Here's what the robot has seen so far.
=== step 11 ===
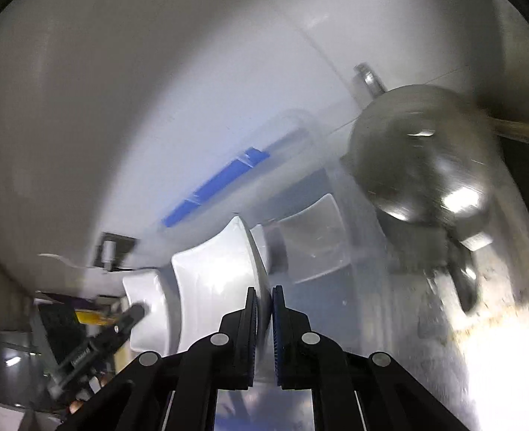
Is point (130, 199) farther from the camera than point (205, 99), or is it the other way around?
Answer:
Point (130, 199)
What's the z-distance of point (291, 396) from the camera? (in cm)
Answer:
Around 23.5 centimeters
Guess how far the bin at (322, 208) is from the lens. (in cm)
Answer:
Around 29.7 centimeters
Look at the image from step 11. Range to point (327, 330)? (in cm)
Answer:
Around 23.9 centimeters
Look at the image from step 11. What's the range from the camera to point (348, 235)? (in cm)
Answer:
Around 26.1 centimeters
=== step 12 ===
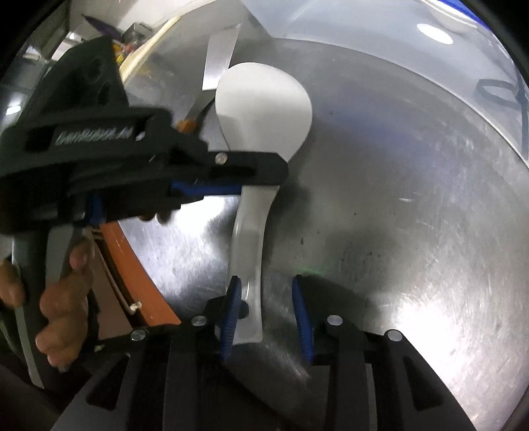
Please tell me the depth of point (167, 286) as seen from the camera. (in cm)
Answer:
Around 17.7 centimeters
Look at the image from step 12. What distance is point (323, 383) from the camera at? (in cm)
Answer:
Around 10.9 centimeters
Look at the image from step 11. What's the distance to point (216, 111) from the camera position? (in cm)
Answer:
Around 22.2 centimeters
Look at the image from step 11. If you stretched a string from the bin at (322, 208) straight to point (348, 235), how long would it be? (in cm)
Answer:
Around 5.4 centimeters
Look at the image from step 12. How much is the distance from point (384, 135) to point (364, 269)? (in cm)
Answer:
Around 8.6 centimeters
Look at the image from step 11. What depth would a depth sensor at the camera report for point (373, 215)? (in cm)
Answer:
Around 24.7 centimeters
